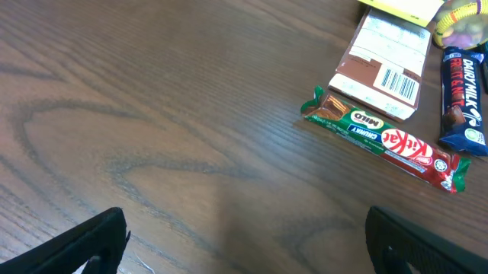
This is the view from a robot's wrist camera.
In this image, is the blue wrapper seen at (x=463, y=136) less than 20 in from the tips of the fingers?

yes

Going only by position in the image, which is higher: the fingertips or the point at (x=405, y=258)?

the fingertips

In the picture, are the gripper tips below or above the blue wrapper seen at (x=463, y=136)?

below

